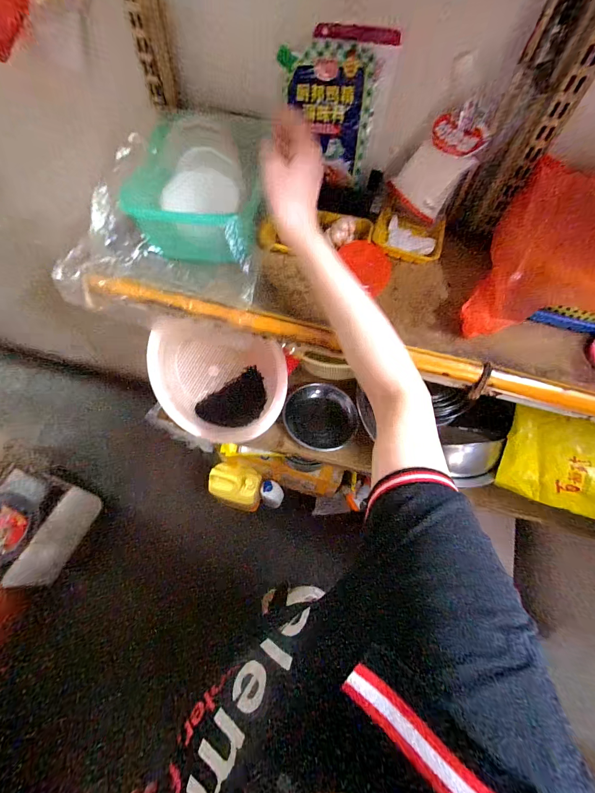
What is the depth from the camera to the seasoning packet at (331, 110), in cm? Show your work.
Opposite edges: (348, 43), (348, 183)
Real size parallel to the image plane ~ 22.8 cm
Apparent size = 183 - 43 = 140 px
Focal length ~ 310 px
Depth = focal length * real size / apparent size = 310 * 22.8 / 140 = 50.5 cm
